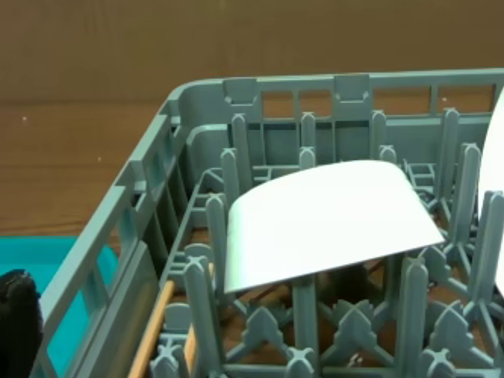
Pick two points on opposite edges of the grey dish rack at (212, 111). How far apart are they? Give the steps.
True size ≈ 23.0 cm
Edge pixels: (79, 238), (503, 230)
Size in pixels = √((503 − 79)² + (238 − 230)²) = 424 px
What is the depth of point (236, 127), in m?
0.427
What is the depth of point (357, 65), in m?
0.616
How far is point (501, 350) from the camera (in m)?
0.271
